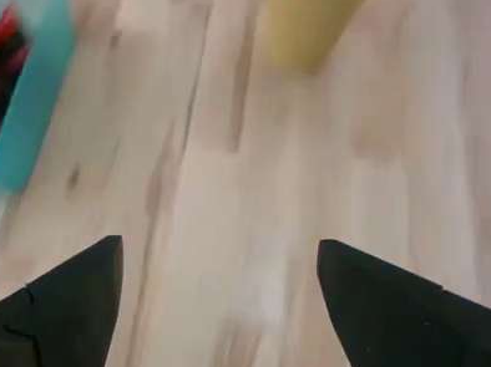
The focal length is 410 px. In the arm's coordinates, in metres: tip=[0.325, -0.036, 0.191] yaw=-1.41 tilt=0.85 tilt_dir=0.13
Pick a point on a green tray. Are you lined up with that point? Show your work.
Green tray: pixel (26, 106)
Spot straight below the gripper: (194, 343)
Gap right in the picture ≈ -0.123 m
Gap up in the picture ≈ 0.158 m
Picture right, in the arm's axes = (cos(yaw), sin(yaw)) = (cos(-1.41), sin(-1.41)) = (0.160, -0.987)
Picture up, in the arm's axes = (-sin(yaw), cos(yaw)) = (0.987, 0.160)
Move = gap right * picture right + gap up * picture up = -0.123 * (0.160, -0.987) + 0.158 * (0.987, 0.160) = (0.136, 0.147) m
Target = tip + move = (0.325, -0.036) + (0.136, 0.147) = (0.461, 0.111) m
Distance to move = sqrt(0.136^2 + 0.147^2) = 0.200 m
Lined up (within 0.02 m)? 0.200 >= 0.02, so no
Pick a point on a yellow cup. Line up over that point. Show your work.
Yellow cup: pixel (313, 13)
Spot straight below the gripper: (194, 343)
Gap right in the picture ≈ 0.081 m
Gap up in the picture ≈ 0.203 m
Picture right, in the arm's axes = (cos(yaw), sin(yaw)) = (cos(-1.41), sin(-1.41)) = (0.160, -0.987)
Picture up, in the arm's axes = (-sin(yaw), cos(yaw)) = (0.987, 0.160)
Move = gap right * picture right + gap up * picture up = 0.081 * (0.160, -0.987) + 0.203 * (0.987, 0.160) = (0.213, -0.047) m
Target = tip + move = (0.325, -0.036) + (0.213, -0.047) = (0.538, -0.083) m
Distance to move = sqrt(0.213^2 + (-0.047)^2) = 0.218 m
Lined up before moving (within 0.02 m)? 0.218 >= 0.02, so no
